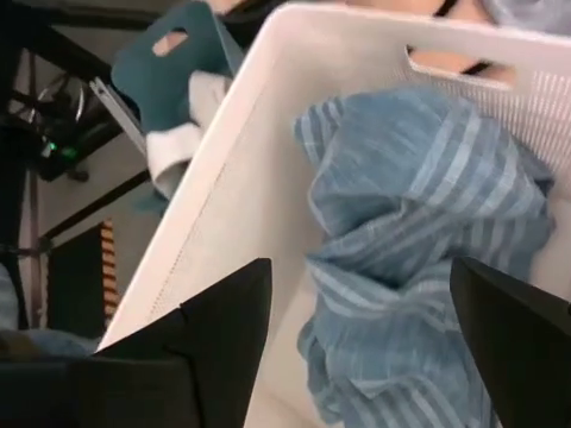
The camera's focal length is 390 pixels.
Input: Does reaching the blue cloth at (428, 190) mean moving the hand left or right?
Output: right
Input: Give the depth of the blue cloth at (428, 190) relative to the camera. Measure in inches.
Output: 9.9
